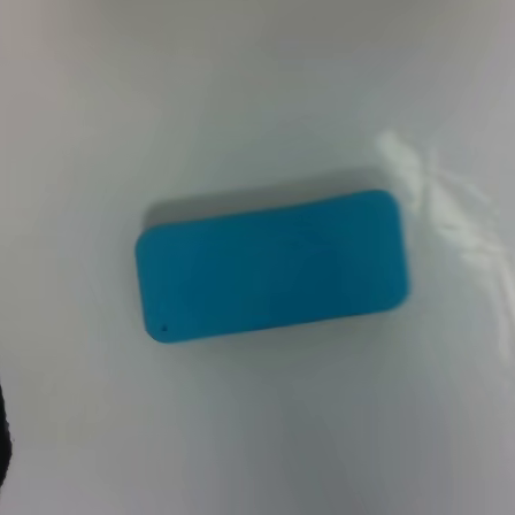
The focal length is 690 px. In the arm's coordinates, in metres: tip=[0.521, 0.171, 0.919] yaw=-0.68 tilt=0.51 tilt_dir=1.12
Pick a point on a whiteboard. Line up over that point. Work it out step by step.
Whiteboard: pixel (87, 95)
Spot straight below the gripper: (335, 360)
Offset right in the picture: about -0.100 m
Offset up in the picture: about 0.107 m
Picture right, in the arm's axes = (cos(yaw), sin(yaw)) = (cos(-0.68), sin(-0.68)) = (0.778, -0.629)
Picture up, in the arm's axes = (-sin(yaw), cos(yaw)) = (0.629, 0.778)
Move = offset right * picture right + offset up * picture up = -0.100 * (0.778, -0.629) + 0.107 * (0.629, 0.778) = (-0.010, 0.146) m
Goal = tip + move = (0.521, 0.171) + (-0.010, 0.146) = (0.511, 0.317) m
Distance to move = sqrt((-0.010)^2 + 0.146^2) = 0.146 m
Lined up before moving (within 0.02 m)? 0.146 >= 0.02, so no
